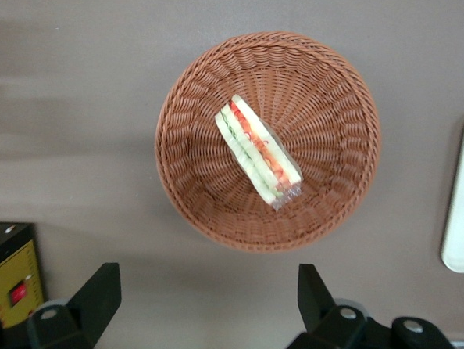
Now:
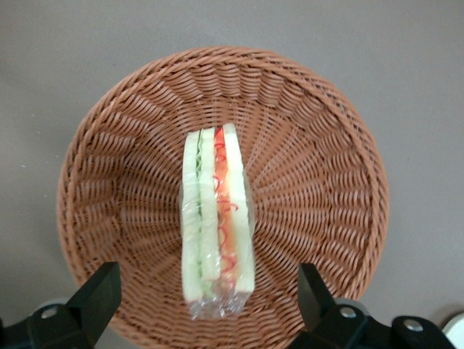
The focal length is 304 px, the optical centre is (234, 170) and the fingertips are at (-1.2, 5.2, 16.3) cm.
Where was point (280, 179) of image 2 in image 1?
[299, 115]
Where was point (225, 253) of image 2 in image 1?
[274, 169]
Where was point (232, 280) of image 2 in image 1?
[285, 180]
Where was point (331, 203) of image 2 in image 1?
[339, 123]
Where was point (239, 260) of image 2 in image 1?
[284, 167]
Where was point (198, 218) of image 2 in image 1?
[250, 160]
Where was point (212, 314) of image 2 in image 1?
[285, 202]
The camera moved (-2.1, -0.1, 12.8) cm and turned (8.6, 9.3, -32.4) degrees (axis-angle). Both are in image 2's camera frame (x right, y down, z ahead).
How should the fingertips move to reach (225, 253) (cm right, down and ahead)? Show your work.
In image 1: (274, 169)
Lens distortion: small
Without the rotation = (274, 169) rotated by (-8.6, -9.3, 32.4) degrees = (209, 221)
Disparity in y = 221 - 253 = -32 px
Pixels from centre = 221 - 170 = 51 px
Depth = (focal length × move down - pixels from centre × move ahead) / disparity = (304 × (-0.1) - 51 × 12.8) / (-32) = (-30.4 - 652.8) / (-32) = -683.2 / (-32) = 21.4 cm
Right of the camera = (x - centre x) × depth / focal length = (225 - 234) × 21.4 / 304 = -0.6 cm
Down from the camera = (y - centre y) × depth / focal length = (253 - 170) × 21.4 / 304 = 5.8 cm
From the fingertips = (right, down, depth) - fingertips = (-0.6, 5.8, 21.4) - (-1.2, 5.2, 16.3) = (0.6, 0.6, 5.1) cm
Between the fingers? no
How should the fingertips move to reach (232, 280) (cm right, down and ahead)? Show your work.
In image 1: (285, 180)
Lens distortion: small
Without the rotation = (285, 180) rotated by (-8.6, -9.3, 32.4) degrees = (212, 236)
Disparity in y = 236 - 280 = -44 px
Pixels from centre = 236 - 170 = 66 px
Depth = (focal length × move down - pixels from centre × move ahead) / disparity = (304 × (-0.1) - 66 × 12.8) / (-44) = (-30.4 - 844.8) / (-44) = -875.2 / (-44) = 19.9 cm
Right of the camera = (x - centre x) × depth / focal length = (232 - 234) × 19.9 / 304 = -0.1 cm
Down from the camera = (y - centre y) × depth / focal length = (280 - 170) × 19.9 / 304 = 7.2 cm
From the fingertips = (right, down, depth) - fingertips = (-0.1, 7.2, 19.9) - (-1.2, 5.2, 16.3) = (1.1, 2.0, 3.6) cm
Between the fingers? no
